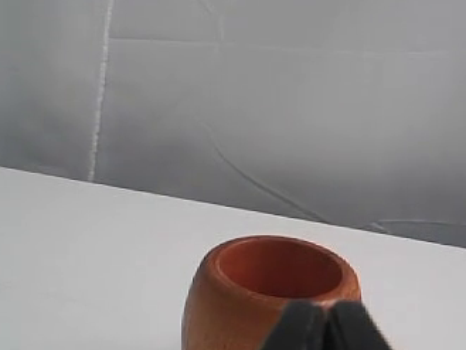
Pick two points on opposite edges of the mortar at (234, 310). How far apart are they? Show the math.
Actual span: about 10.4 cm
Edges: (182, 349), (323, 247)
Apparent span = sqrt((323 - 182)^2 + (349 - 247)^2) = 174 px
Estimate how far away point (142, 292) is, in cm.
56.3
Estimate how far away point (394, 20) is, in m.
0.75
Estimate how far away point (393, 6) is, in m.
0.74
